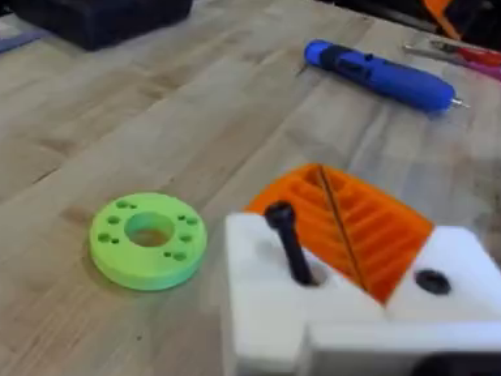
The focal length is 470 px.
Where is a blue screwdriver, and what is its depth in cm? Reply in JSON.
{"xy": [379, 77], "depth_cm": 63.3}
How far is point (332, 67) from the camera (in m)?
0.676
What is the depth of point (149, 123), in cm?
52.3
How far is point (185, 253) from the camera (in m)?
0.350
